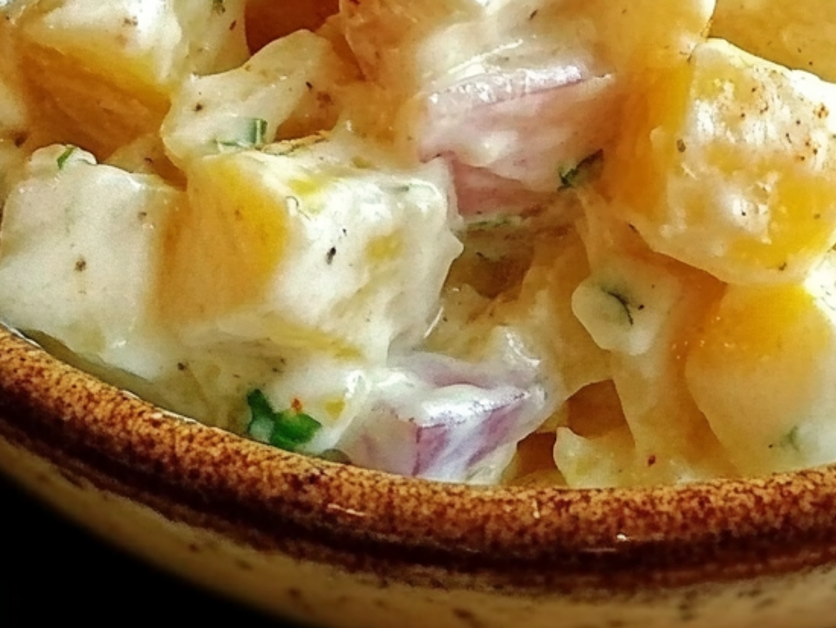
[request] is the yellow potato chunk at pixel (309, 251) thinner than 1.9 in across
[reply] yes
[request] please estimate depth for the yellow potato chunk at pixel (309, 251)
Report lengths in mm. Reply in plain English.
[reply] The camera sees the yellow potato chunk at pixel (309, 251) at a depth of 227 mm.
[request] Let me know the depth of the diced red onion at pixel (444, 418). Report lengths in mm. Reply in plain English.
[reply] From the viewpoint of this photo, the diced red onion at pixel (444, 418) is 231 mm away.
